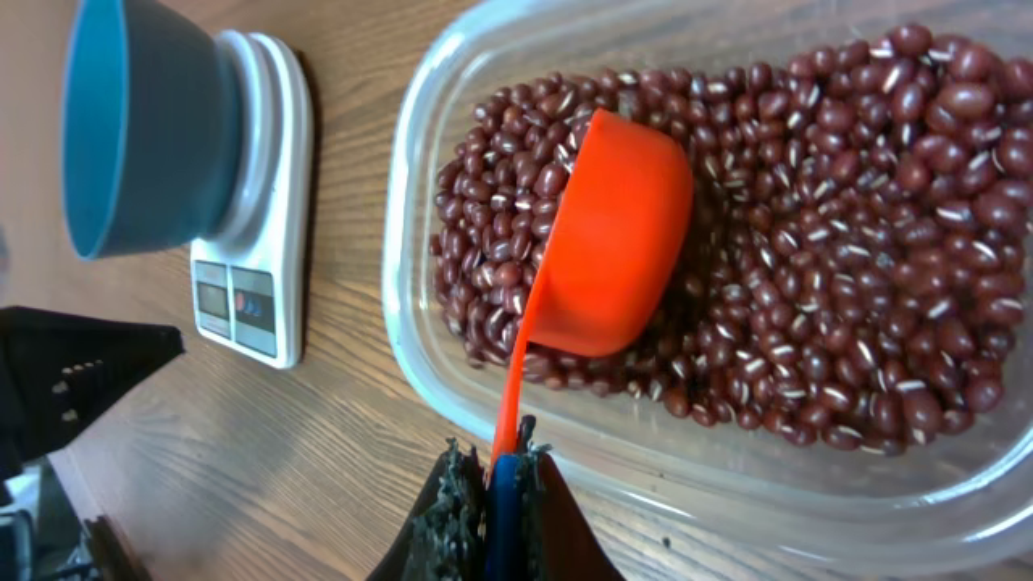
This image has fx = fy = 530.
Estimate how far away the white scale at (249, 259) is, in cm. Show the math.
Real size ~ 21.1 cm
Opposite edges: (243, 352), (260, 35)
Apparent size = sqrt((260 - 243)**2 + (352 - 35)**2) = 317 px
Depth = focal length * real size / apparent size = 530 * 21.1 / 317 = 35.3 cm
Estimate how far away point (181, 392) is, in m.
0.487
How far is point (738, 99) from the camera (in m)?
0.139
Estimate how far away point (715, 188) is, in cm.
14.1
